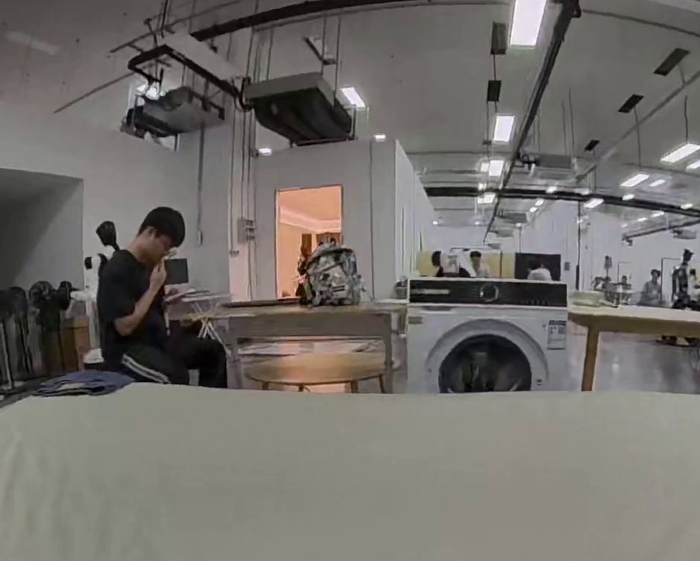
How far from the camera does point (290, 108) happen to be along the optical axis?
18.476 ft

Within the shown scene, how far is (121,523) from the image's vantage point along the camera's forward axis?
427 mm

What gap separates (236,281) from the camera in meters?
6.562

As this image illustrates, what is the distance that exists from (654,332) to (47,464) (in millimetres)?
1822

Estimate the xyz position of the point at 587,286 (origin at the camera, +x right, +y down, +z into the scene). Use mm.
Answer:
(4459, -78, 7211)

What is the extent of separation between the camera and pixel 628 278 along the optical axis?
22.049 ft

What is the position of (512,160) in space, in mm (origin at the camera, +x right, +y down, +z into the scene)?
(3076, -2499, 7865)

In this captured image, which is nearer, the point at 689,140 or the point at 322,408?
the point at 322,408

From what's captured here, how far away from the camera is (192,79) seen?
220.11 inches

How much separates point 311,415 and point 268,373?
3.621 feet

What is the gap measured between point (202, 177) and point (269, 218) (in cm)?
130.8

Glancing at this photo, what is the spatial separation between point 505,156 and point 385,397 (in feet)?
27.701

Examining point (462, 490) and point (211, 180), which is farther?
point (211, 180)

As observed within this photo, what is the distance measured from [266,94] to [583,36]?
5120mm

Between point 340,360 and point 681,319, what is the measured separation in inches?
60.63

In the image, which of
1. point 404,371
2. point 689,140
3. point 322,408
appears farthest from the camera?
point 689,140

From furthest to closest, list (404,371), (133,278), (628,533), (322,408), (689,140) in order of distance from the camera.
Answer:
(689,140)
(133,278)
(404,371)
(322,408)
(628,533)

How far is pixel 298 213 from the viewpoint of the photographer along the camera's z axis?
24.183ft

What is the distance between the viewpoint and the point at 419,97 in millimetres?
8519

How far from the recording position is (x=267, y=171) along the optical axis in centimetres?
707.5

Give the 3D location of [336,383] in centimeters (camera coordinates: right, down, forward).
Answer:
(-6.0, 42.2, 172.4)

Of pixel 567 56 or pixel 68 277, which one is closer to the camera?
pixel 68 277

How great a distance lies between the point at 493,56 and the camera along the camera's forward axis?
7.175 m
